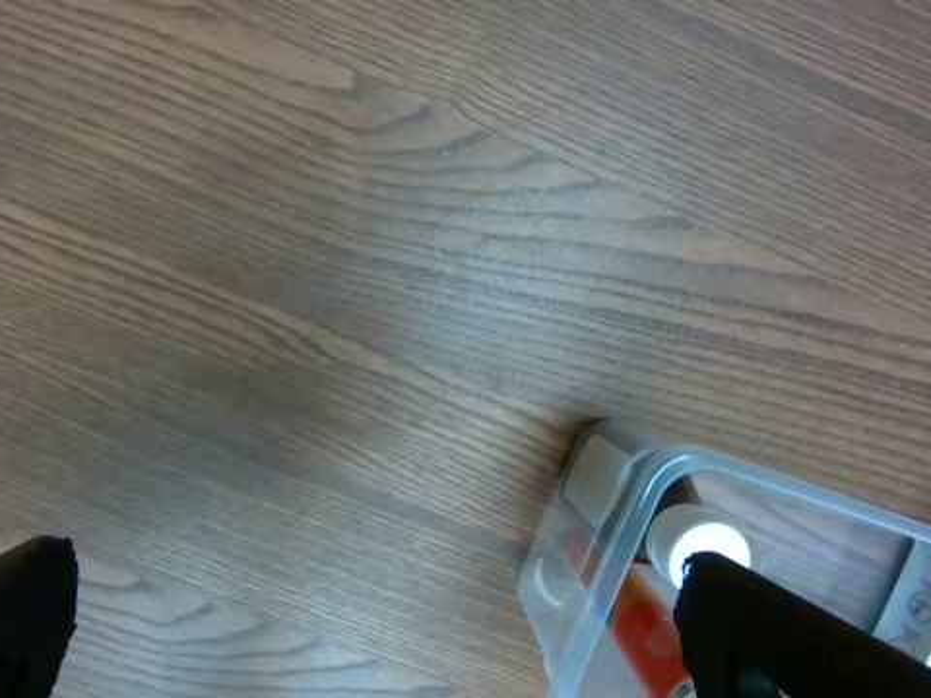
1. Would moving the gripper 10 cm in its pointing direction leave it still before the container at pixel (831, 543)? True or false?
True
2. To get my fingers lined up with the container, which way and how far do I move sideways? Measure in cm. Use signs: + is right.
+25.3
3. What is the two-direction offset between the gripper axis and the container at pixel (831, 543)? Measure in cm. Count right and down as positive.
(+25.3, +17.7)
